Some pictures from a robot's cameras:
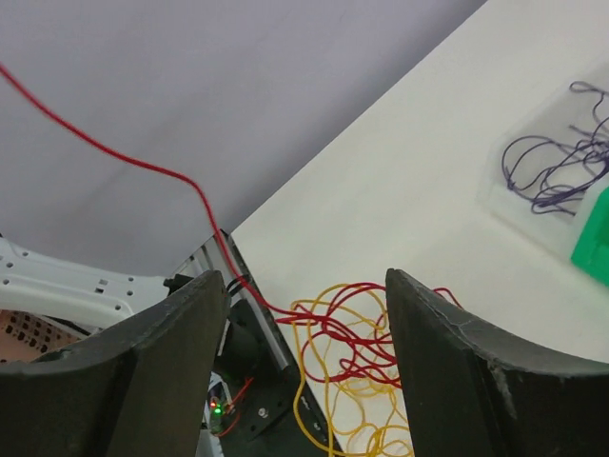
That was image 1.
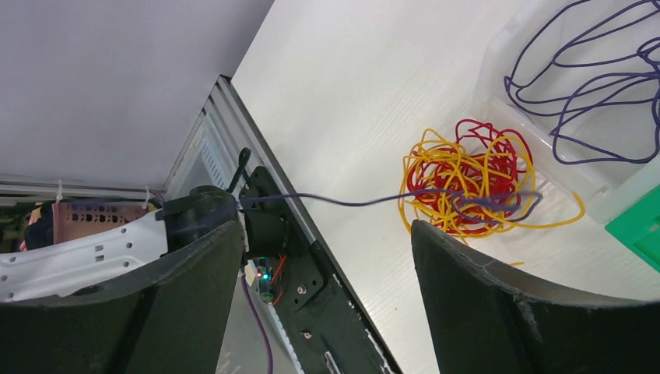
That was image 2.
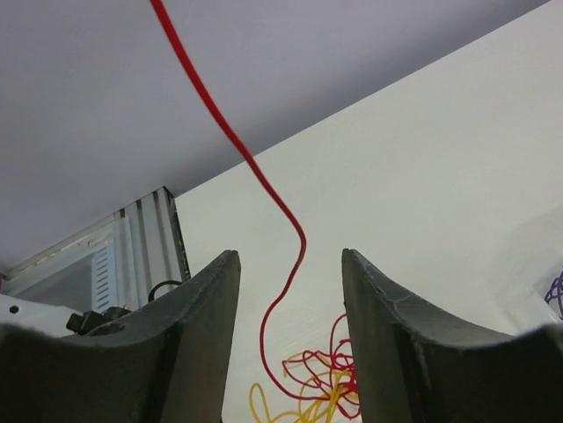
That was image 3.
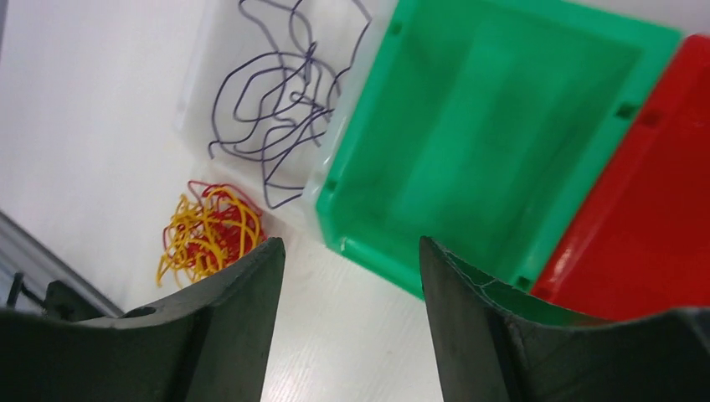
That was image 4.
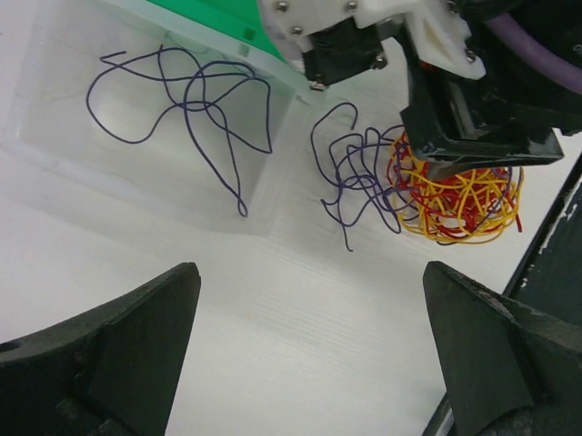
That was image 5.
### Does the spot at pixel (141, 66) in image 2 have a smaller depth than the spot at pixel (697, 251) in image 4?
No

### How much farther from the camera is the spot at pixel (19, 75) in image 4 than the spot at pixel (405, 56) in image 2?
3.0 inches

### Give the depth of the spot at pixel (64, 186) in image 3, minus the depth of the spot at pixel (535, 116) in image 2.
11.5 inches

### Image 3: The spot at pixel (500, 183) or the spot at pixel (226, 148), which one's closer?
The spot at pixel (500, 183)

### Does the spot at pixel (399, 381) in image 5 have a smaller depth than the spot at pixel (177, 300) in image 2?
No

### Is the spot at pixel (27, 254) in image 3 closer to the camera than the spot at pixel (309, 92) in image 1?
Yes

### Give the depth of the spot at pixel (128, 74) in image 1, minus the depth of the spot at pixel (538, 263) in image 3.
10.6 inches

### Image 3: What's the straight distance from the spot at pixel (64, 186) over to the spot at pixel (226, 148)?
9.4 inches

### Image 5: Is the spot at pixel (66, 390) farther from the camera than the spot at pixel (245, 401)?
No

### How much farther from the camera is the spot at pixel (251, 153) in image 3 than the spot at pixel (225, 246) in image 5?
10.8 inches

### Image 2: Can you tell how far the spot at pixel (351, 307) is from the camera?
14.5 inches

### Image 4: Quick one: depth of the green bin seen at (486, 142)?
9.7 inches

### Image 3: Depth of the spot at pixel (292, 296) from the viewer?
16.2 inches

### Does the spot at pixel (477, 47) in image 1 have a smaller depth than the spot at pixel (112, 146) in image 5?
No

